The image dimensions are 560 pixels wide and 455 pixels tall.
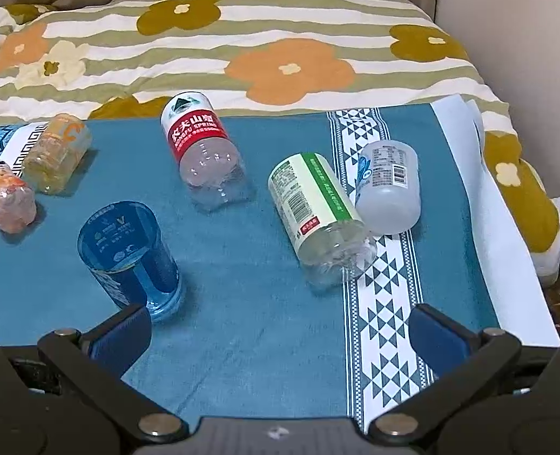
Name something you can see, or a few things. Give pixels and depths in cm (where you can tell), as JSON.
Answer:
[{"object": "blue cup", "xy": [130, 253]}, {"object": "teal worktop", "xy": [260, 328], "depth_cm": 32.2}]

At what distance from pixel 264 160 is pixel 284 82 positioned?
469mm

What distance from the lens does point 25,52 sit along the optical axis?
1012 mm

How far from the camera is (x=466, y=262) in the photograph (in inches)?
13.83

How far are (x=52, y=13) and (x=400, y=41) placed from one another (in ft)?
3.880

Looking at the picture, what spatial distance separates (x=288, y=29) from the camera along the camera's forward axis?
97.0 cm

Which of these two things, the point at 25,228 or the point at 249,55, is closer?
the point at 25,228

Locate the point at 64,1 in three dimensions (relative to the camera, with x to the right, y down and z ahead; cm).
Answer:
(-88.2, -91.6, 128.5)

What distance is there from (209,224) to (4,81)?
100.2cm

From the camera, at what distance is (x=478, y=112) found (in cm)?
43.6

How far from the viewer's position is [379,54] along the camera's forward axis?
0.903 metres

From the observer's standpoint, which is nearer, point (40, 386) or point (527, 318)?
point (40, 386)

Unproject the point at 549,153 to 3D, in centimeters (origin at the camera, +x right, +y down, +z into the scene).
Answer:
(64.6, -17.3, 79.7)

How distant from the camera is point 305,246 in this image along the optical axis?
0.319 metres

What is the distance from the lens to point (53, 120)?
40.8 cm

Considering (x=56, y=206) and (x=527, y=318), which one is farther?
(x=56, y=206)

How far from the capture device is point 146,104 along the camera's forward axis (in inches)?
32.14

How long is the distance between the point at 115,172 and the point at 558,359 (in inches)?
17.68
